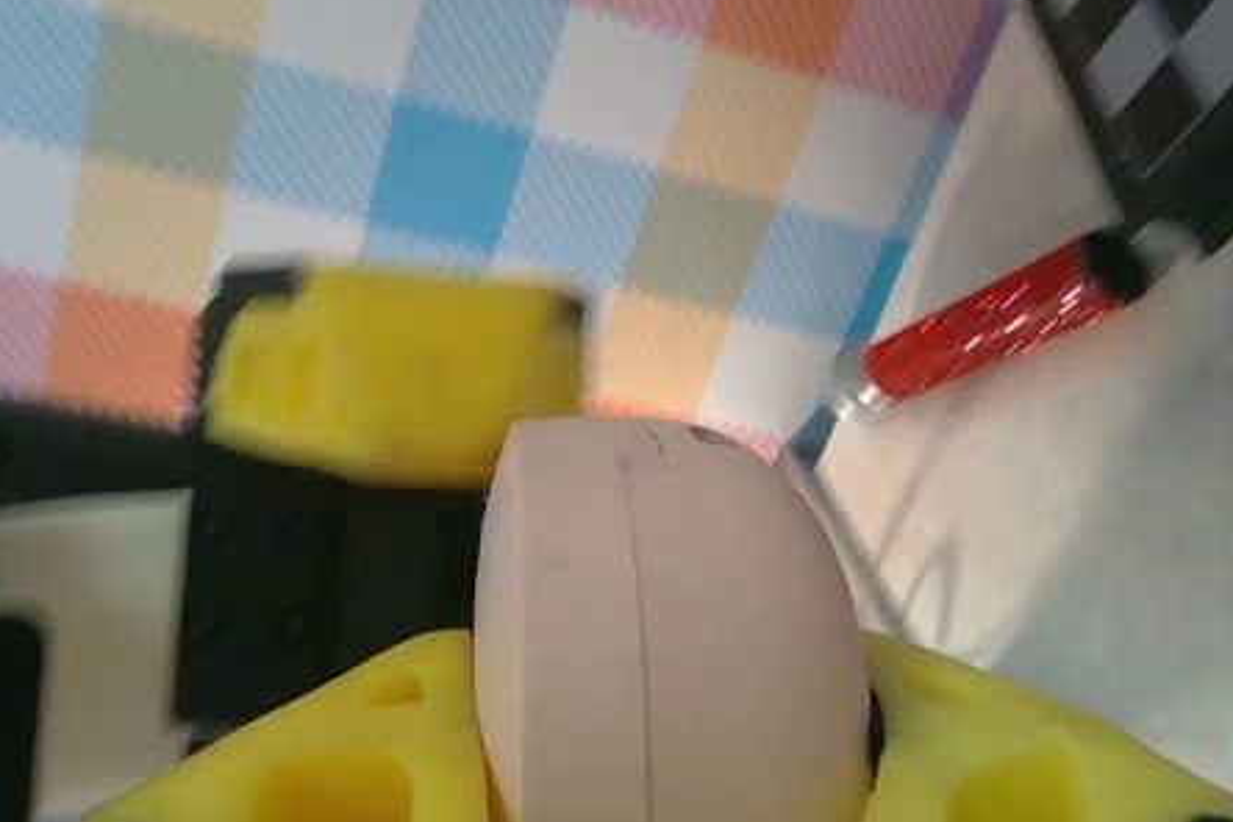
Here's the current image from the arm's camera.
(1) Can you tell whether the red glitter tube at pixel 1087,276 is broader than 0.016 meters?
[A] Yes
[B] No
Solution: [A]
